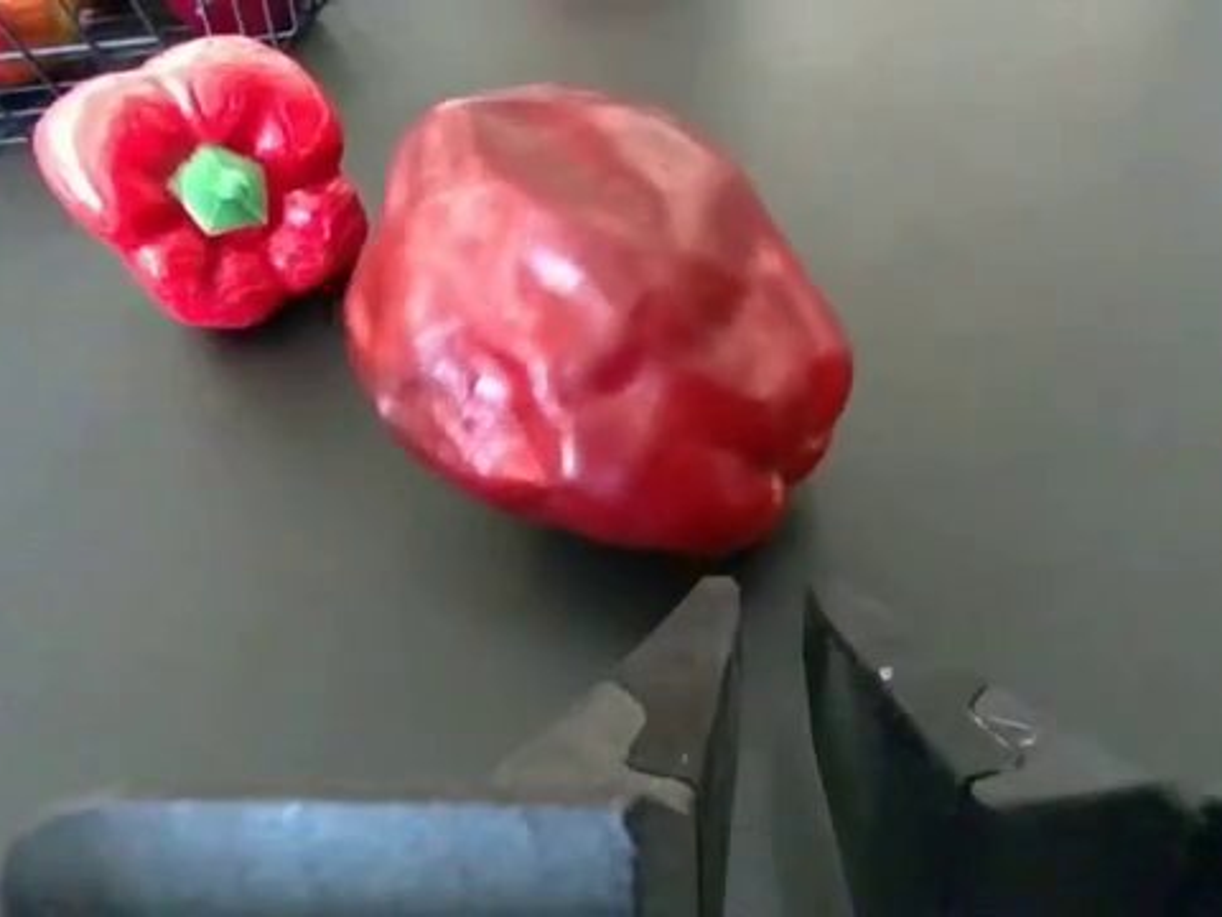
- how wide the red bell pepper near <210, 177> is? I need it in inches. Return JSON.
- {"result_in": 2.2}
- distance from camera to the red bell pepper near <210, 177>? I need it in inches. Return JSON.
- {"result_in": 6.9}
